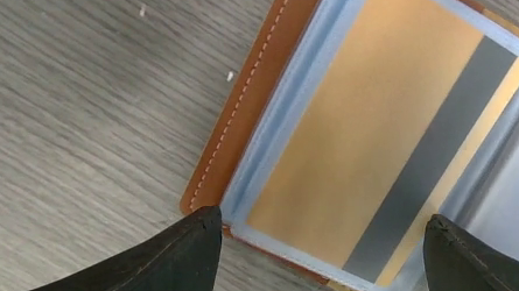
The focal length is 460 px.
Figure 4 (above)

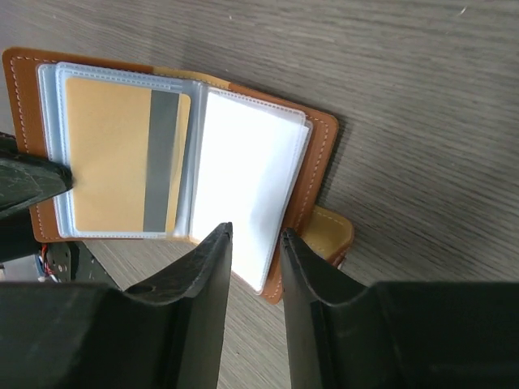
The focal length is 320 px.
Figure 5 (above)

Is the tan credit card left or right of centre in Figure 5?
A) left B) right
A
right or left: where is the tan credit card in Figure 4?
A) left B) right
B
